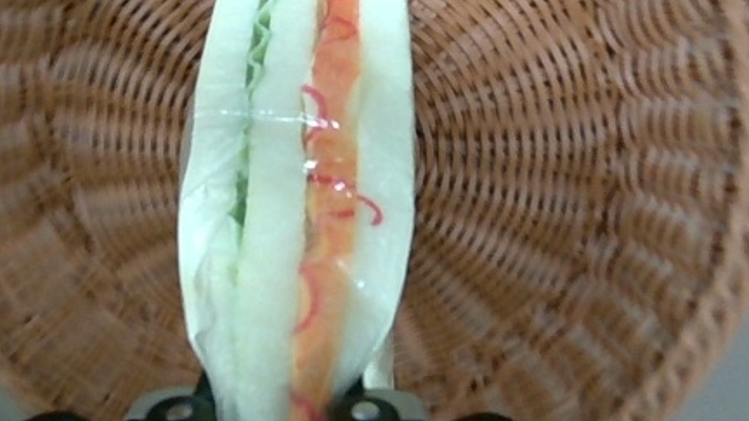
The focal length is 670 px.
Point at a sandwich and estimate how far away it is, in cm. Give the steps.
Location: (293, 187)
Endpoints: (177, 230), (411, 236)
Apparent size = sqrt((411 - 177)^2 + (236 - 230)^2) = 234 px
Real size: about 4.8 cm
Distance from the camera = focal length * real size / apparent size = 670 * 4.8 / 234 = 13.7 cm
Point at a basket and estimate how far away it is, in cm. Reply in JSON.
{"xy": [614, 66], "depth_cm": 24.2}
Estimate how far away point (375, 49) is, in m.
0.158
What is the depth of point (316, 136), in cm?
14.7
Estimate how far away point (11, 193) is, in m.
0.259
